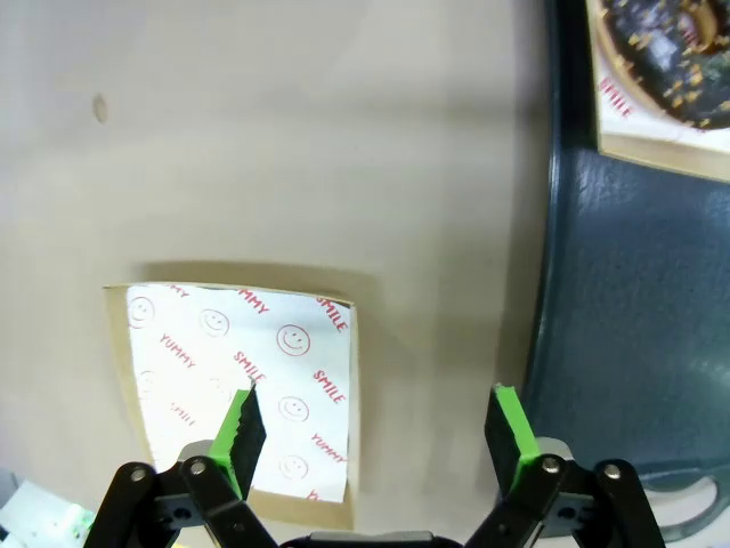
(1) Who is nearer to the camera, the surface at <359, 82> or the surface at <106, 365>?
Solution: surface at <359, 82>
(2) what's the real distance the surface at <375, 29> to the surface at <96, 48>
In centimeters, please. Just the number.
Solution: 15.9
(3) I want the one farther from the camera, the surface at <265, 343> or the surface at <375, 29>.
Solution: surface at <265, 343>
